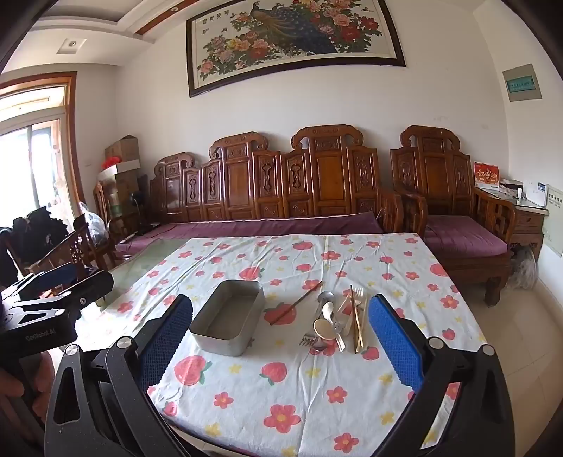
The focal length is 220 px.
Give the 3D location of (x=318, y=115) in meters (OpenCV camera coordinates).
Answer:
(0.281, -0.889, 1.393)

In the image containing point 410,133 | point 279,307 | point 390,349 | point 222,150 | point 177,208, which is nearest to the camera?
point 390,349

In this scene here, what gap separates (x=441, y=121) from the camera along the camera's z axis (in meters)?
1.119

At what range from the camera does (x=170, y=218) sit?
1.895m

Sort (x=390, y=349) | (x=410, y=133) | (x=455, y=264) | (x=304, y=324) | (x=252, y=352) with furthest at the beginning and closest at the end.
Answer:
(x=410, y=133)
(x=455, y=264)
(x=304, y=324)
(x=252, y=352)
(x=390, y=349)

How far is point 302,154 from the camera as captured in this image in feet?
4.862

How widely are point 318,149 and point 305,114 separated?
296 mm

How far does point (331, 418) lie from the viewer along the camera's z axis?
0.801 ft

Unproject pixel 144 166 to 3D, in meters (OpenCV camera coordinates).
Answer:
(-1.473, -0.773, 1.928)

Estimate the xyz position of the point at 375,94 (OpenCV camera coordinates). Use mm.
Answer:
(695, -1035, 1211)

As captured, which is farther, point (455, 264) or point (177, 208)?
point (177, 208)

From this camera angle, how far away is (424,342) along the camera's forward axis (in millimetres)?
68

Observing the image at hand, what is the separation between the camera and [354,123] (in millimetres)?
1345

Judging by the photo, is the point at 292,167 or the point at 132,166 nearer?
the point at 292,167

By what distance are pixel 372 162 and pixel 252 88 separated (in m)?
1.086

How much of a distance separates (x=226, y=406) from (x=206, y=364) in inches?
4.42

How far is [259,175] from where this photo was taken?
1.593 meters

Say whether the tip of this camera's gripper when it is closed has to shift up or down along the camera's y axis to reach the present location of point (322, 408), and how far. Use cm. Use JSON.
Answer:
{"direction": "down", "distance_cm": 24.0}

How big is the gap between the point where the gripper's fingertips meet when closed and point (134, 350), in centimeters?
8.9

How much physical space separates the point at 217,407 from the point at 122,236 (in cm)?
189.4

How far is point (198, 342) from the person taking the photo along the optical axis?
1.302 ft

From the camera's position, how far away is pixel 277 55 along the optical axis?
123.9 centimetres

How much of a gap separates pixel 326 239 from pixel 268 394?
0.656m

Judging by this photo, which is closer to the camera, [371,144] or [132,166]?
[371,144]

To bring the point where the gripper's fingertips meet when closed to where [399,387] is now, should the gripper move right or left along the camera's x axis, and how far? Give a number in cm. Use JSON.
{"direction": "right", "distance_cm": 20.5}

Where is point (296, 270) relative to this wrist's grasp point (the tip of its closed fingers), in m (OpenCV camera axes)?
(0.051, 0.068, 0.556)

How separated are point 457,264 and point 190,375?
3.777 feet
